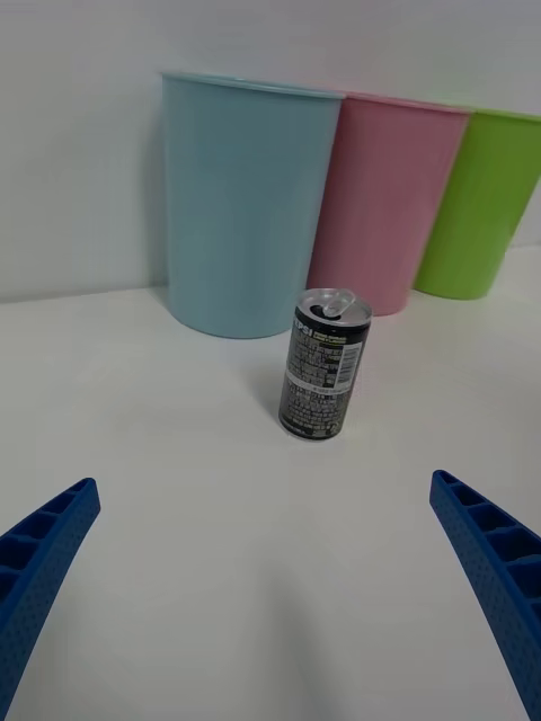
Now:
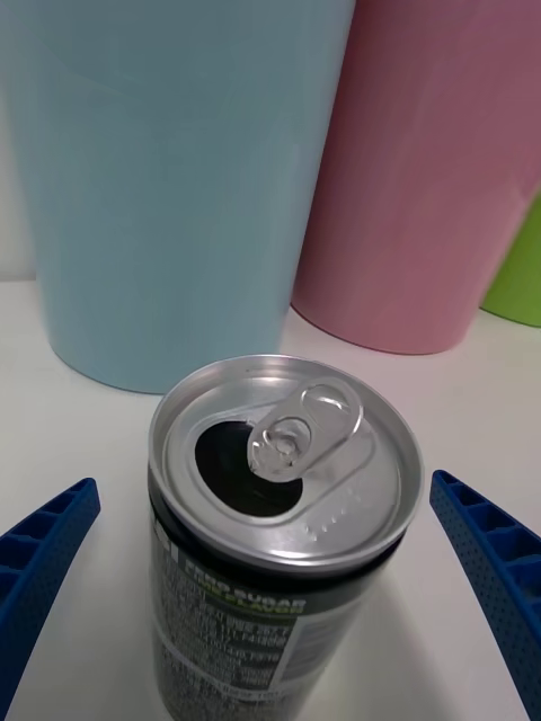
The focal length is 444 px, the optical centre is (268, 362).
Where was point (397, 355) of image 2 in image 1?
hidden
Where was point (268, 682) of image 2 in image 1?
[334, 382]
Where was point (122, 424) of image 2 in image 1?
[232, 350]
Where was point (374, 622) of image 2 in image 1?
[366, 410]
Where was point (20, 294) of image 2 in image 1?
[148, 293]
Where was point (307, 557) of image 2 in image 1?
[346, 324]
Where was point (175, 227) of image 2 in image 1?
[263, 249]
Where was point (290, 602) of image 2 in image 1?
[342, 338]
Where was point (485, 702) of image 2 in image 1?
[412, 429]
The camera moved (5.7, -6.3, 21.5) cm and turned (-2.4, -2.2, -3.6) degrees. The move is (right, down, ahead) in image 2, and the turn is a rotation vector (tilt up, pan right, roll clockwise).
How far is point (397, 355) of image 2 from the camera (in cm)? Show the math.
Same point in image 1: hidden, so can't triangulate
Depth by eye ≈ 31.2 cm
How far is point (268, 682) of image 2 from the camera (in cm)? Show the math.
Same point in image 1: (334, 382)
Lens distortion: small
Without the rotation = (334, 382) rotated by (2.4, 2.2, 3.6) degrees = (351, 368)
Shift in y = 368 − 682 = -314 px
Pixels from centre = 368 − 362 = 6 px
Depth = (focal length × move down − pixels from centre × move ahead) ÷ shift = (444 × (-6.3) − 6 × 21.5) ÷ (-314) = (-2797.2 − 129) ÷ (-314) = -2926.2 ÷ (-314) = 9.3 cm
